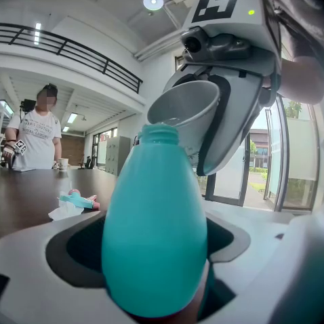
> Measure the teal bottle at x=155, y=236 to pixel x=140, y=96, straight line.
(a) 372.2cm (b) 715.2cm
a
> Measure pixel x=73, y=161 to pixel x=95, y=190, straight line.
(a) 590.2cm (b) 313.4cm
a
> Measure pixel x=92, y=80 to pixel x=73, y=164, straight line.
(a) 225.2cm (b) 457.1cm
b
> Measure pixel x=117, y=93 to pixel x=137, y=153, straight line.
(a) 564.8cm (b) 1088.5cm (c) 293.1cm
c
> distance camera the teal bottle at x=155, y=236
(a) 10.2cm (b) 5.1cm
b
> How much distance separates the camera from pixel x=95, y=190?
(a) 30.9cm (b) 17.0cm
a
